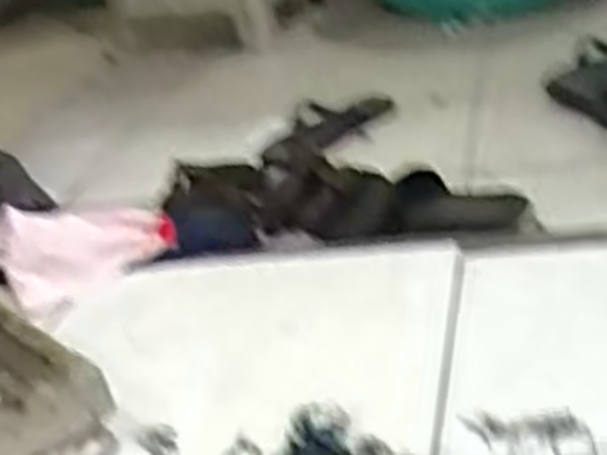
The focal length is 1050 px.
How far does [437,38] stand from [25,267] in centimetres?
99.6

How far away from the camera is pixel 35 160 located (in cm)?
172.9

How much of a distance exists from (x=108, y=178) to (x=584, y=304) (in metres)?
0.963

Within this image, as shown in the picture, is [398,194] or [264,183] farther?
[264,183]

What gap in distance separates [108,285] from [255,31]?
975mm

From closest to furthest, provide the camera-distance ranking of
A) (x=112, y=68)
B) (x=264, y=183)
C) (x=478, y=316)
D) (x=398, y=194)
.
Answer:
1. (x=478, y=316)
2. (x=398, y=194)
3. (x=264, y=183)
4. (x=112, y=68)

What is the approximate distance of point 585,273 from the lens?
96.2 cm

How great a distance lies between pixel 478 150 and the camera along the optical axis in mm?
1377

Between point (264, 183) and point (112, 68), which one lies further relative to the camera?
point (112, 68)

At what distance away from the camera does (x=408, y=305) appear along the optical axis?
0.955 metres

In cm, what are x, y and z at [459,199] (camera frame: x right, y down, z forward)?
(18.4, -3.4, 123.0)

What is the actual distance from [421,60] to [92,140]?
0.562 metres

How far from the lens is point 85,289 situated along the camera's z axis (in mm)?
1090

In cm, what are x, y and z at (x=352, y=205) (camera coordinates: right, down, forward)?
(6.1, -2.6, 128.1)

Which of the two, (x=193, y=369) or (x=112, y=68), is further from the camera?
(x=112, y=68)

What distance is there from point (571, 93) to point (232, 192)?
0.479 metres

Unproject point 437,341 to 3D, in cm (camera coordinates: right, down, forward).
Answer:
(11.7, 10.0, 91.4)

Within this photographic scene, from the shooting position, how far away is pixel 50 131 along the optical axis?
5.740 ft

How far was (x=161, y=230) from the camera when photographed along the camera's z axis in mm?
1149

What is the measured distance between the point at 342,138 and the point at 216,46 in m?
0.573

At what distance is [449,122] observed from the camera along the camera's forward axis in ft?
4.806

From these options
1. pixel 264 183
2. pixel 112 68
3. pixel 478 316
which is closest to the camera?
pixel 478 316

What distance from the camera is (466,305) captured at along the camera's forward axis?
3.128 feet
